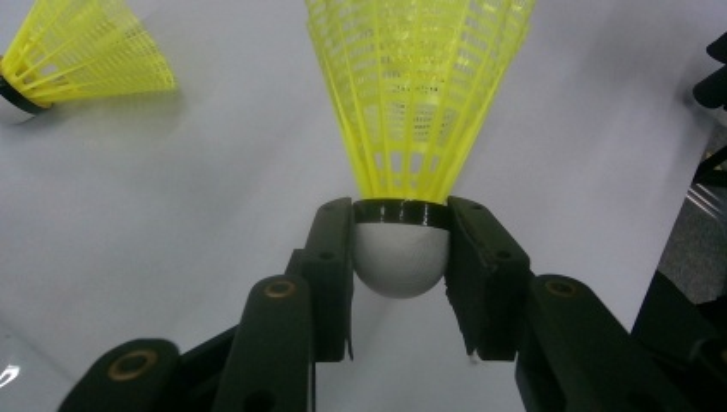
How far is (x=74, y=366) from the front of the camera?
0.516 ft

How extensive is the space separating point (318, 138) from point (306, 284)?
0.506 ft

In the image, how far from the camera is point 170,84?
0.195 m

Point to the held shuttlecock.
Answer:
[403,129]

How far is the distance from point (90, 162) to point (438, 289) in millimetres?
190

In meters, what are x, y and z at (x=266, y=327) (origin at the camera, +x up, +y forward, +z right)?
(-0.020, 0.061, -0.016)

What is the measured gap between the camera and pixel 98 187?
180mm

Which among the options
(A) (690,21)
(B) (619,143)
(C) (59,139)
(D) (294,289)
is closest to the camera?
(D) (294,289)

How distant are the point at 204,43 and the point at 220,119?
5.1 cm

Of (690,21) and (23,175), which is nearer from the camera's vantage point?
(23,175)

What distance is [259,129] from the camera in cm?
20.9

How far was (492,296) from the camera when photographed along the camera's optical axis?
0.237 ft

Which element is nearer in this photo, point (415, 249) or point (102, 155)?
point (415, 249)

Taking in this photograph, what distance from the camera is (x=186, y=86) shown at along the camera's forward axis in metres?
0.206

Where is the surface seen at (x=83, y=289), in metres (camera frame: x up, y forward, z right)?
(-0.037, 0.166, -0.127)

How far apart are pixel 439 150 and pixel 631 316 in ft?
0.726

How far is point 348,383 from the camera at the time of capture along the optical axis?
0.588 feet

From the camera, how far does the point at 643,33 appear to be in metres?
0.312
